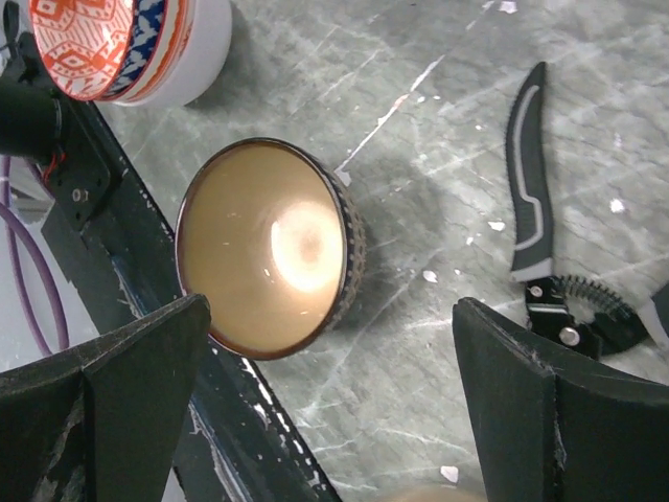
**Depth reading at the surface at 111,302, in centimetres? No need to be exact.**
Approx. 38 cm

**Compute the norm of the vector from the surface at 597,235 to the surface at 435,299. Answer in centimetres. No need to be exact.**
Approx. 8 cm

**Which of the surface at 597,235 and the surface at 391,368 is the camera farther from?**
The surface at 391,368

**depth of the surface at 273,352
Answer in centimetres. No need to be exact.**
Approx. 23 cm

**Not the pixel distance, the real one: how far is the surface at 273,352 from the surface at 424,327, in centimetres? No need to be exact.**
Approx. 8 cm

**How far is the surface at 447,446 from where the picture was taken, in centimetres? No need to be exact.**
Approx. 24 cm

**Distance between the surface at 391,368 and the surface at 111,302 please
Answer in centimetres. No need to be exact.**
Approx. 25 cm

